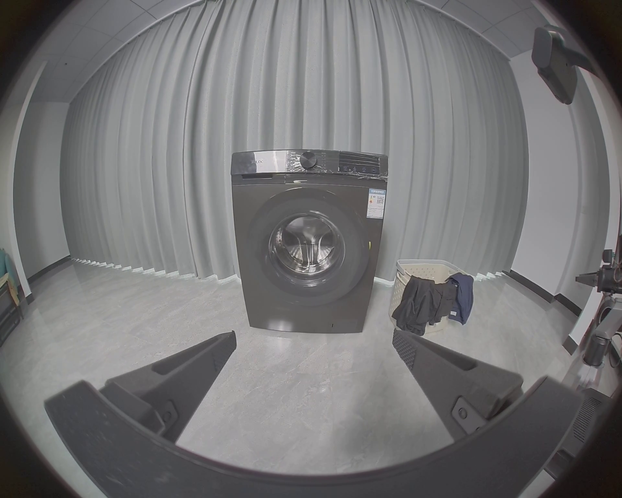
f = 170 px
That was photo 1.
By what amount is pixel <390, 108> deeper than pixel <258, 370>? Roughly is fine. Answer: 0.34m
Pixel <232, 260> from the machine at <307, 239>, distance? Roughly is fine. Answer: 0.91m
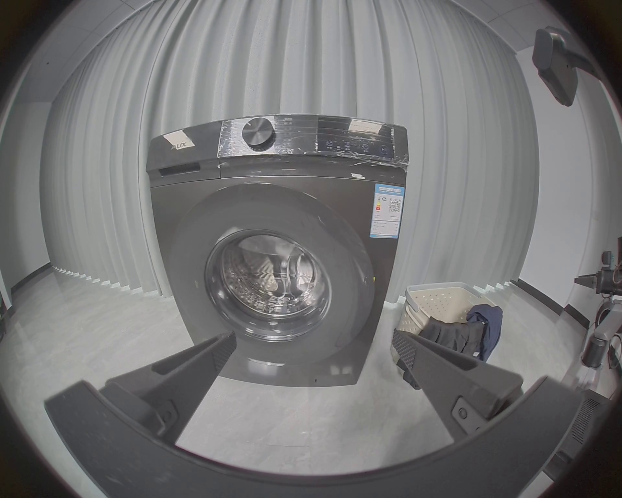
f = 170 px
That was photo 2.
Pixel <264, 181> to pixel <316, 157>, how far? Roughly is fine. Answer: 0.11m
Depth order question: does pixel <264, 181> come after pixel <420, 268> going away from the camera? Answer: no
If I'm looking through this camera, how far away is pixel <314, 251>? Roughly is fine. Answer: 0.33m
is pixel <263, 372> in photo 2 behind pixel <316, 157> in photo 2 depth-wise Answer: yes
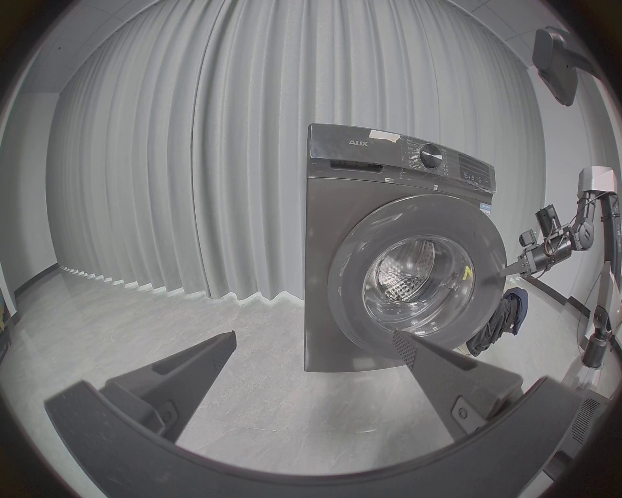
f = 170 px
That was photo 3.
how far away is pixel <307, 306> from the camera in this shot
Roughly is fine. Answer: 0.48m
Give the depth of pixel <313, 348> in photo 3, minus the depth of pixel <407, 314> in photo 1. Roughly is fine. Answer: -0.15m
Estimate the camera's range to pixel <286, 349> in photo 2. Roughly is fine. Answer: 0.41m
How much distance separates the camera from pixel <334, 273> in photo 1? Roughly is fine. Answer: 0.68m
